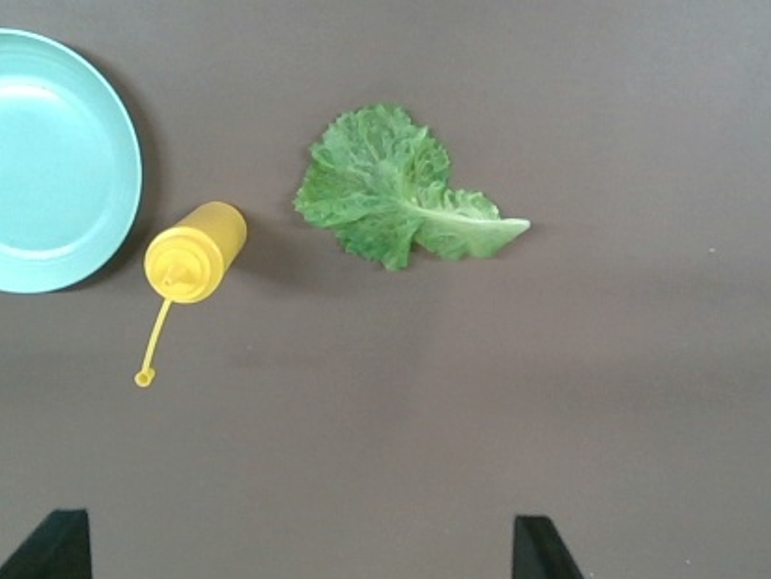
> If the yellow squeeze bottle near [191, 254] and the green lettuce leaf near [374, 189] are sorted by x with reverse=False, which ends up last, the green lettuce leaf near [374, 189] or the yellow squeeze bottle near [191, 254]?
the green lettuce leaf
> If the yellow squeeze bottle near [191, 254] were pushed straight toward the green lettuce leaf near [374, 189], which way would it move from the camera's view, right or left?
right
